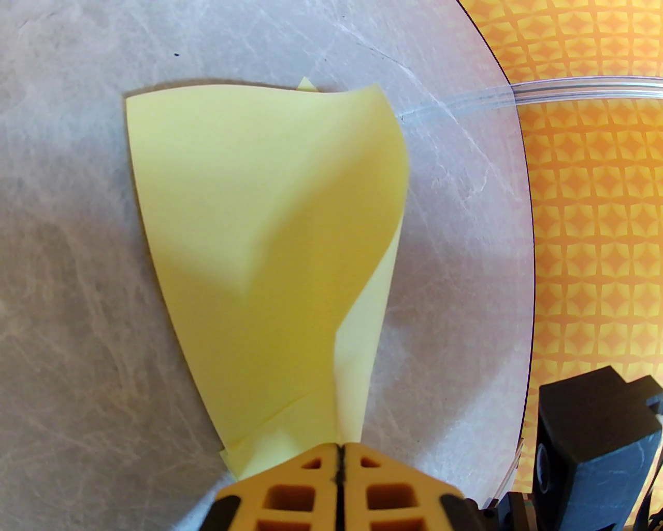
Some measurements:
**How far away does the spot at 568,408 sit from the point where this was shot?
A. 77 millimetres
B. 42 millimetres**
A

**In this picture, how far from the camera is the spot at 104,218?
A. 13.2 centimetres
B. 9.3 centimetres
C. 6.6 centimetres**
C

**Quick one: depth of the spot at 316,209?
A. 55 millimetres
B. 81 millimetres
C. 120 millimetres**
C

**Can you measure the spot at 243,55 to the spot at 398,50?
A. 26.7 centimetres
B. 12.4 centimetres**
B

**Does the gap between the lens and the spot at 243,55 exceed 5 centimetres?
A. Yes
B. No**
A

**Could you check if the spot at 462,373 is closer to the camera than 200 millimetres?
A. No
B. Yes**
A

